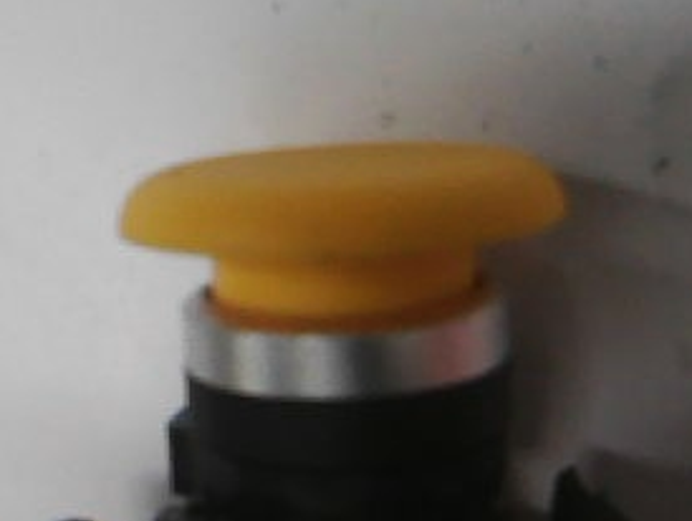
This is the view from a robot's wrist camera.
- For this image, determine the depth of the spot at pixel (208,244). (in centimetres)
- That's 9.8 cm.
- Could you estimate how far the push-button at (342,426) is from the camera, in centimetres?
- Its depth is about 10.0 cm.
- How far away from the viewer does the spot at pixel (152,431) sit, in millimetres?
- Depth: 136 mm.
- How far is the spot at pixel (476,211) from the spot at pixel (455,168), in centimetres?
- roughly 0.4 cm
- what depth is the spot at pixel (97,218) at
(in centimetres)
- The camera is 13.4 cm from the spot at pixel (97,218).
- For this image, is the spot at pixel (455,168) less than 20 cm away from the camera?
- Yes
